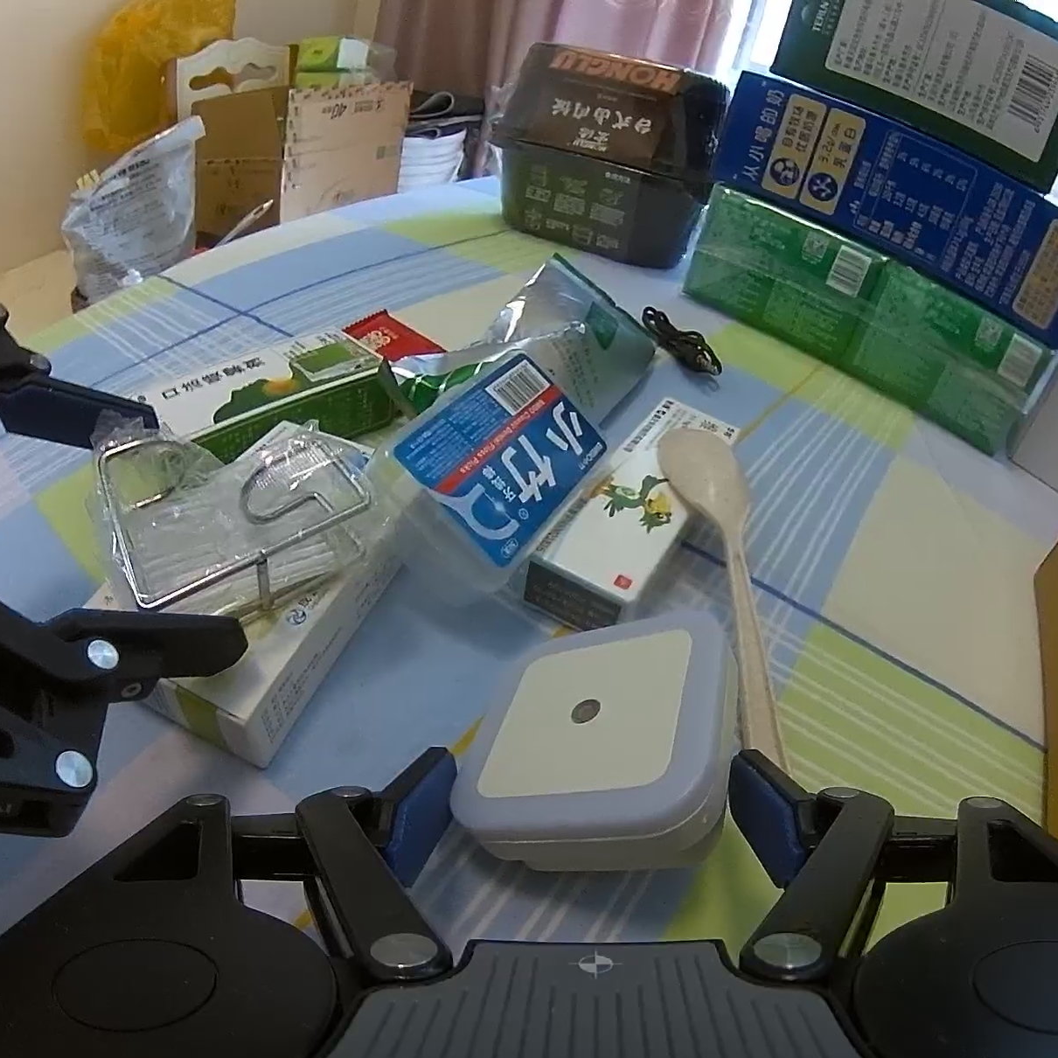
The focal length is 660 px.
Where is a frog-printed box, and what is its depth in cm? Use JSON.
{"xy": [594, 566], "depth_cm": 20.9}
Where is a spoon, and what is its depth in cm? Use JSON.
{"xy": [700, 463], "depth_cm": 24.6}
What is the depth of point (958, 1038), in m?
0.04
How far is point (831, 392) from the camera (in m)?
0.40
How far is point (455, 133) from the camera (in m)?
1.17
